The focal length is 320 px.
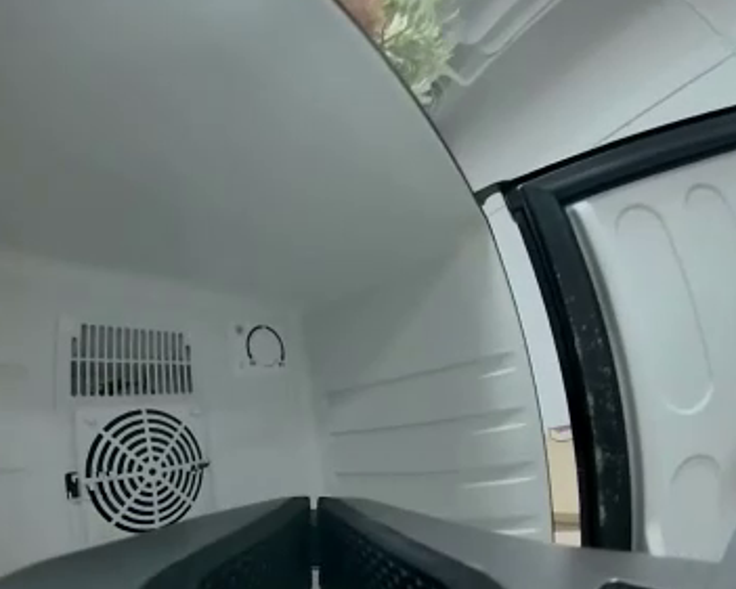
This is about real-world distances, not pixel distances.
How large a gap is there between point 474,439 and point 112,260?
0.953ft

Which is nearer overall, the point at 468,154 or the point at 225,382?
the point at 225,382

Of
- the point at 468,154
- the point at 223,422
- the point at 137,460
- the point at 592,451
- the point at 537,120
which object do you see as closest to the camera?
the point at 137,460

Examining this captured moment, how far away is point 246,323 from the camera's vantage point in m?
0.273

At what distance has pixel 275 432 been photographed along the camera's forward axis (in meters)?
0.256

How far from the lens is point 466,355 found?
0.240 meters

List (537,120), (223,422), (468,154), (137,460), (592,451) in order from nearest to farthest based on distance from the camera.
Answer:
1. (137,460)
2. (592,451)
3. (223,422)
4. (537,120)
5. (468,154)

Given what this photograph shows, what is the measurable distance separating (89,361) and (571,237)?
1.108ft

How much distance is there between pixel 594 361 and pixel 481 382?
8.1 centimetres

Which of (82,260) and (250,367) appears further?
(250,367)

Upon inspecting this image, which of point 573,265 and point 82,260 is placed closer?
point 82,260

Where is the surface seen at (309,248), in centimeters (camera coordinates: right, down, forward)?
(-4.1, -3.4, 22.3)

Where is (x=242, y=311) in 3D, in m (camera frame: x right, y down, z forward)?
(-0.114, 0.014, 0.273)

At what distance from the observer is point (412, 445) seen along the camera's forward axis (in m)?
0.246

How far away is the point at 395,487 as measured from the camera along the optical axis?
245mm

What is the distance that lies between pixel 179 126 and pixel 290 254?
0.405 feet

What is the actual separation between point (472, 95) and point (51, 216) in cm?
287.0

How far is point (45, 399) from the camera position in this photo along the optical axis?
0.119m

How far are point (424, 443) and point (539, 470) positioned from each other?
9.1 centimetres

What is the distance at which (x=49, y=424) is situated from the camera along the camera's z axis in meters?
0.116

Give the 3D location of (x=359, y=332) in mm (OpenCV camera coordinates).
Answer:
(-8, 35, 296)

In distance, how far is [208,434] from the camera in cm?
20.3

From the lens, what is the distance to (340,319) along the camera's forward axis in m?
0.310
